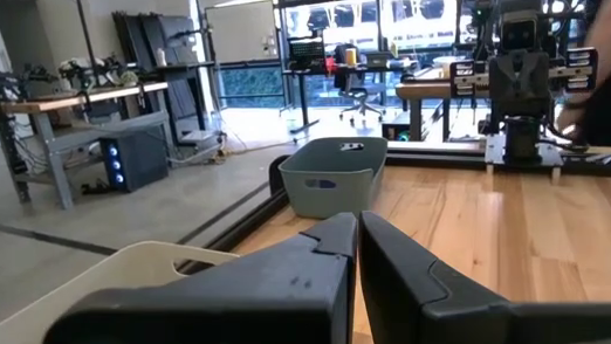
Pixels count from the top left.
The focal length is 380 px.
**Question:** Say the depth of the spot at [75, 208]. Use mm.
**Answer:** Depth: 3010 mm.

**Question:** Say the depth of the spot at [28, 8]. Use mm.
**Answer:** Depth: 3457 mm.

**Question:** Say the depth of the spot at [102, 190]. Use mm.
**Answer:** Depth: 3310 mm.

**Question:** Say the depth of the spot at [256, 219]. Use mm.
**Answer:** Depth: 566 mm.

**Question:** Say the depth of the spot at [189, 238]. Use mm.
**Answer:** Depth: 2373 mm.

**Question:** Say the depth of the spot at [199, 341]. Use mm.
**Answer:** Depth: 36 mm.

